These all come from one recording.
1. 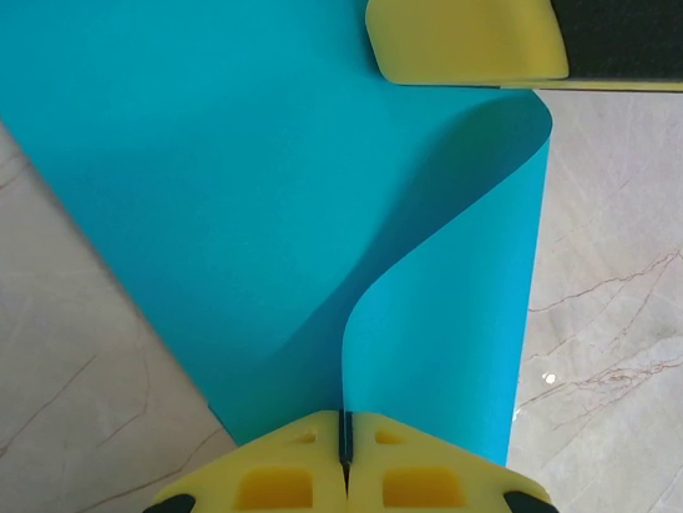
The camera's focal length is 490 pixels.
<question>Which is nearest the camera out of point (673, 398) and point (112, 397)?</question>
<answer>point (112, 397)</answer>
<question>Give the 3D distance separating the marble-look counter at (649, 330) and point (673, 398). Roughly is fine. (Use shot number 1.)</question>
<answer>roughly 3 cm</answer>
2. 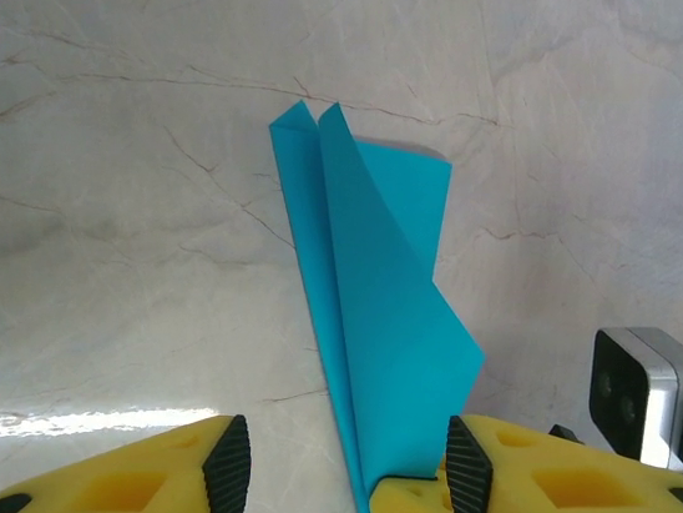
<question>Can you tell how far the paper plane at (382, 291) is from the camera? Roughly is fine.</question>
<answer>roughly 15 cm</answer>
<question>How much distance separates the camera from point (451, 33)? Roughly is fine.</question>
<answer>roughly 18 cm</answer>
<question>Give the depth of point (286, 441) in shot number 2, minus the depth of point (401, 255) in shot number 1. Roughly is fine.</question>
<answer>7 cm</answer>
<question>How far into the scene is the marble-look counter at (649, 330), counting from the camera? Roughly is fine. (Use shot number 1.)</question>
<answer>roughly 15 cm</answer>
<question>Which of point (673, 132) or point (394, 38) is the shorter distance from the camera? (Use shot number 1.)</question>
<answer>point (394, 38)</answer>
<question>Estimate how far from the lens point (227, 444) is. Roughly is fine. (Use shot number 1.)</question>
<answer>roughly 9 cm</answer>
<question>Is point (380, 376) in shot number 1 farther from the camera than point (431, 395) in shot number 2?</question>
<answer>no</answer>
